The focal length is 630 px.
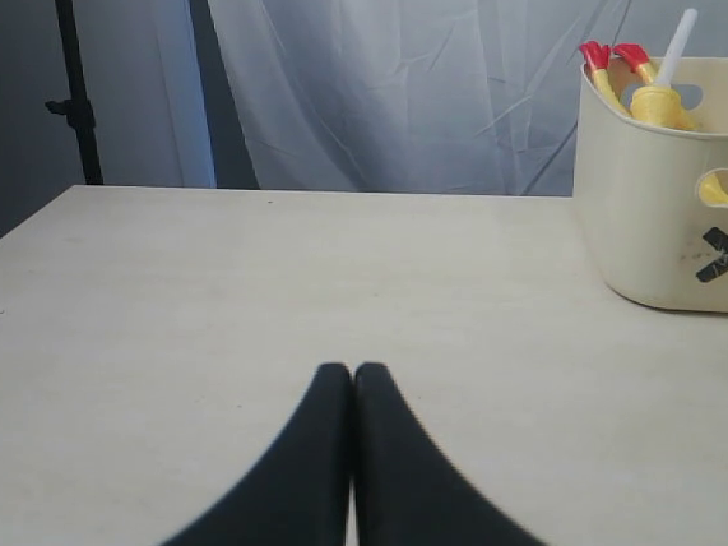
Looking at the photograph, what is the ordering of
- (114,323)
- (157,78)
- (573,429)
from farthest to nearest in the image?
1. (157,78)
2. (114,323)
3. (573,429)

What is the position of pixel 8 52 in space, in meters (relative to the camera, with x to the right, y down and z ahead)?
(-0.552, -0.341, 0.953)

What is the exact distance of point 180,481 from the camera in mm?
359

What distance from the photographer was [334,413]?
9.5 cm

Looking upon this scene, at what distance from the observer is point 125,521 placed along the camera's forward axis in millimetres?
337

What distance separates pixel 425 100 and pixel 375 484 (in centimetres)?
78.3

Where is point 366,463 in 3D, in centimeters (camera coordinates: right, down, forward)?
(0.0, 2.6, 8.7)

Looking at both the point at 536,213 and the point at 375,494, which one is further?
the point at 536,213

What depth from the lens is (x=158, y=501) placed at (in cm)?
34.7

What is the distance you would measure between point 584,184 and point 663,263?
137 mm

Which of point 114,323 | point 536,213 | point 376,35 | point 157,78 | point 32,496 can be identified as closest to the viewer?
point 32,496

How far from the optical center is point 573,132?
0.800 meters

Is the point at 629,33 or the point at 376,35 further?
the point at 376,35

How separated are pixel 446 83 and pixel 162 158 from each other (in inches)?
21.96

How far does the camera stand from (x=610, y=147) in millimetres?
481

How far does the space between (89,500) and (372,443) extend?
12.46 inches

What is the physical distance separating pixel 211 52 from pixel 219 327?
60.0cm

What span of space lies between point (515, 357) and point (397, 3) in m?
0.499

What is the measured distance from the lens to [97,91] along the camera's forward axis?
103.2 cm

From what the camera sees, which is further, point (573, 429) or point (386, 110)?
point (386, 110)

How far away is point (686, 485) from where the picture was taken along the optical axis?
35.3 cm

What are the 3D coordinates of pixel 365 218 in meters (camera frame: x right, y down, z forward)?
(0.001, -0.056, 0.646)

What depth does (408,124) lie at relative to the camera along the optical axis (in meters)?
0.841
